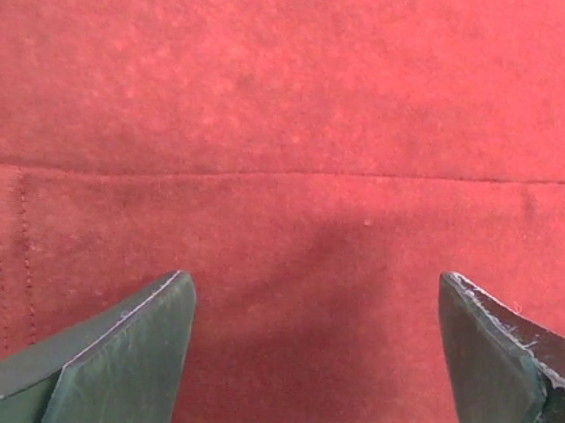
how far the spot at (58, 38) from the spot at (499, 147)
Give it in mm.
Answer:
157
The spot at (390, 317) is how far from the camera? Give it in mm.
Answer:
183
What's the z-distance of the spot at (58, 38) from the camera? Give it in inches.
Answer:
6.5
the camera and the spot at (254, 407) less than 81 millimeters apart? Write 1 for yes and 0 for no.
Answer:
0
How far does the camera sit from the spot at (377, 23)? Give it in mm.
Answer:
188
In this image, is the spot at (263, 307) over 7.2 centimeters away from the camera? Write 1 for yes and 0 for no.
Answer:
1
